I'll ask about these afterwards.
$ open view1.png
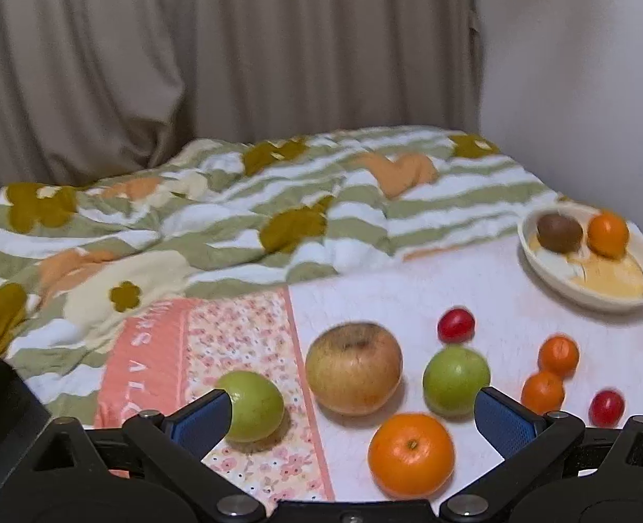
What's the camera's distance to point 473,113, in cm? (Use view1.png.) 140.9
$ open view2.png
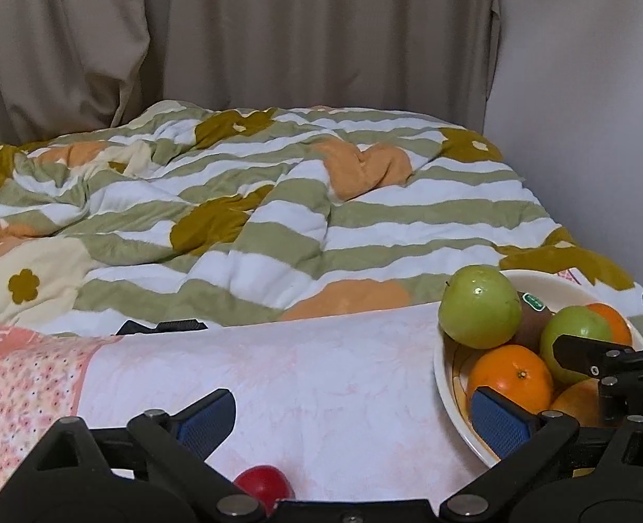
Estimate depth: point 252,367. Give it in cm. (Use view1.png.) 33.5
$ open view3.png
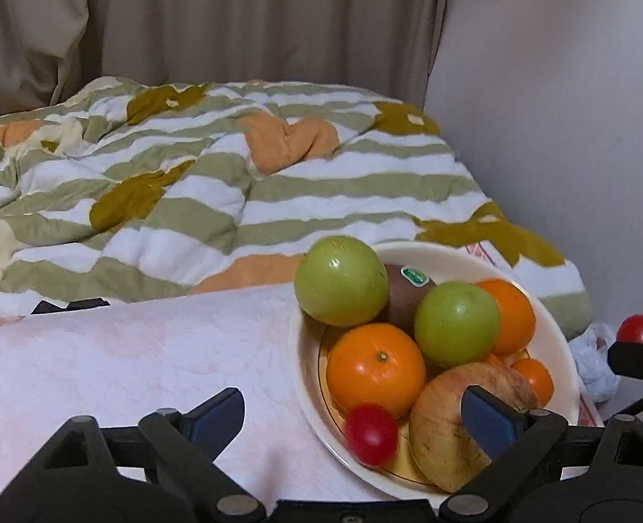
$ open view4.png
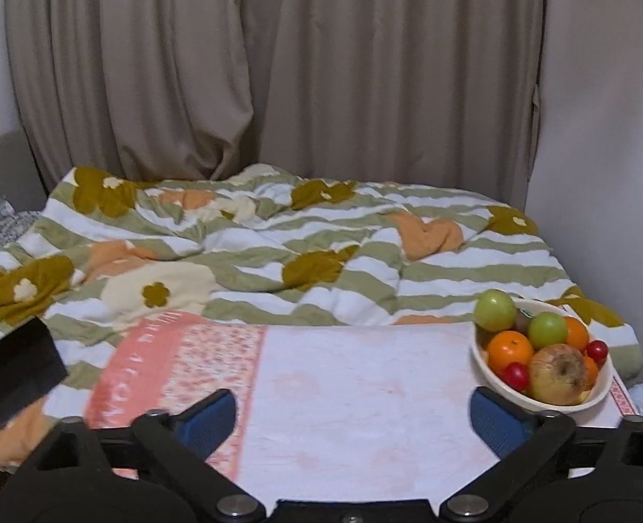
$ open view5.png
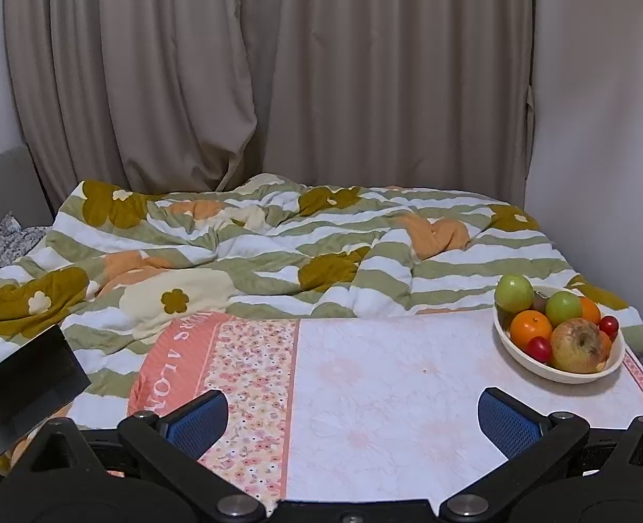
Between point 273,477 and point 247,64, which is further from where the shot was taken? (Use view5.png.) point 247,64
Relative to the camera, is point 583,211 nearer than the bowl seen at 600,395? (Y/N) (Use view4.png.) N
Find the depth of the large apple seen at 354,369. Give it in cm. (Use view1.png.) 25.5
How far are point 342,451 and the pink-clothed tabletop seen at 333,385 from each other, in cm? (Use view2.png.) 4.9
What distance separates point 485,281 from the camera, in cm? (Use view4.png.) 91.9
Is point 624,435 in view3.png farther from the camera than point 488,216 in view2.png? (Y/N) N
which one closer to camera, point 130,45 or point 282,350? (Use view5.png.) point 282,350
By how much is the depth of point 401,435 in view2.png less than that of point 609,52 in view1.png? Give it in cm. 47.4
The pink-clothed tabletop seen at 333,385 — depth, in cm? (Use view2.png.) 25.7
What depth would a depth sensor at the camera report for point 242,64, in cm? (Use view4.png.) 124.1
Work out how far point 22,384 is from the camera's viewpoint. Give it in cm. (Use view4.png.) 63.7
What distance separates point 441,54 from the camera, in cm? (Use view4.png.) 127.7
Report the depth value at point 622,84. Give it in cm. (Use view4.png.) 77.7
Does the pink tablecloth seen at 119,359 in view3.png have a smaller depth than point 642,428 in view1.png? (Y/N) N
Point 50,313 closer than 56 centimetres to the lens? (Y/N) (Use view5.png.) N
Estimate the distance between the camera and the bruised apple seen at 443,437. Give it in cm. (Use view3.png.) 16.3
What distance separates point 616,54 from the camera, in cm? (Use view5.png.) 78.5
